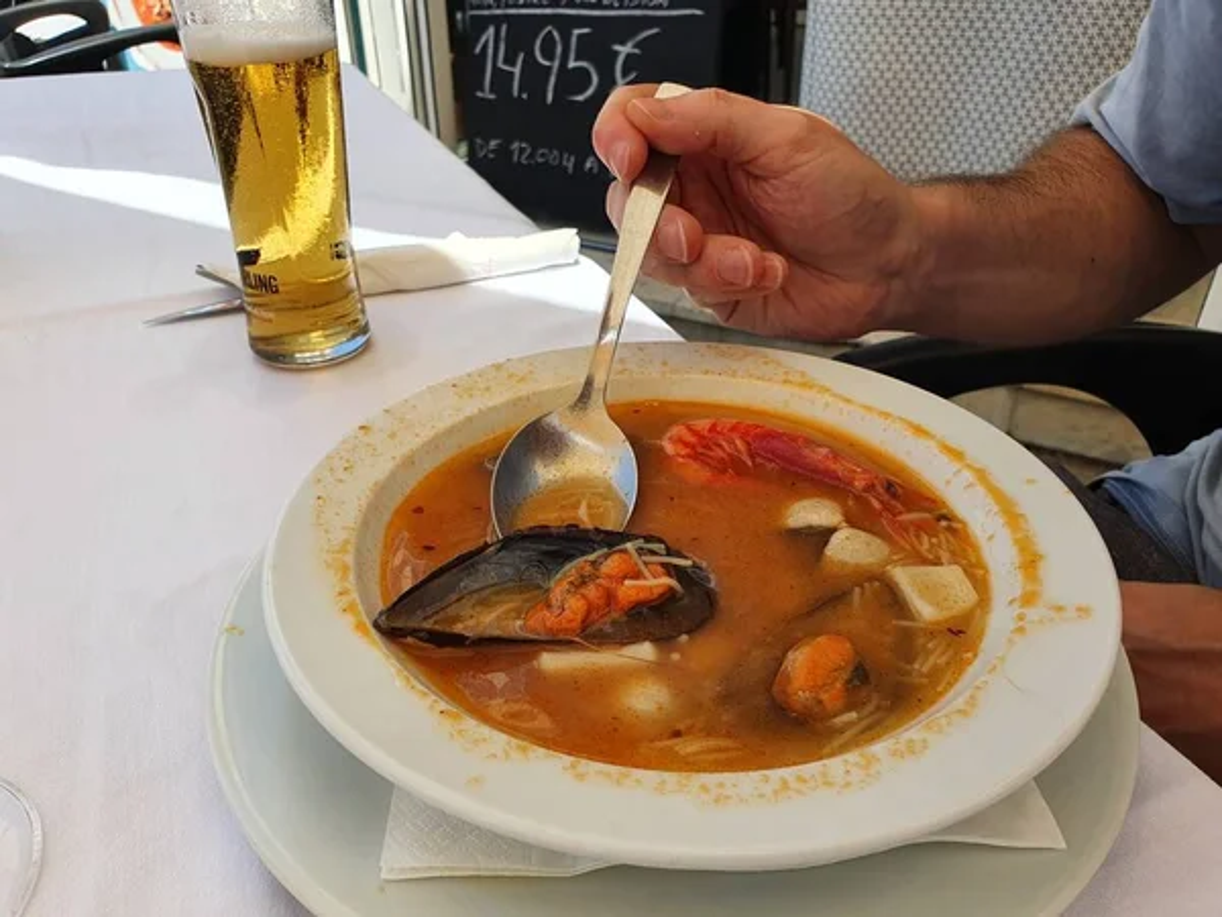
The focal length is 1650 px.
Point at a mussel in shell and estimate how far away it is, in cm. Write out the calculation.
Pixel: (557, 591)
Edge pixels: (377, 616), (711, 579)
Apparent size = √((711 − 377)² + (616 − 579)²) = 336 px
True size ≈ 9.3 cm
Depth = focal length × true size / apparent size = 1650 × 9.3 / 336 = 45.7 cm
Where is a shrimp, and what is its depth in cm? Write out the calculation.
Pixel: (795, 459)
Edge pixels: (667, 430), (935, 520)
Apparent size = √((935 − 667)² + (520 − 430)²) = 283 px
True size ≈ 9.3 cm
Depth = focal length × true size / apparent size = 1650 × 9.3 / 283 = 54.2 cm
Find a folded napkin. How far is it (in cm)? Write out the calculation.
Pixel: (510, 856)
Edge pixels: (381, 856), (1053, 826)
Apparent size = √((1053 − 381)² + (856 − 826)²) = 673 px
True size ≈ 16.2 cm
Depth = focal length × true size / apparent size = 1650 × 16.2 / 673 = 39.7 cm
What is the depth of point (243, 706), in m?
0.437
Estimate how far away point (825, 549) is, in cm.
49.2
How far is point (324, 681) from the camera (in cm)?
40.4
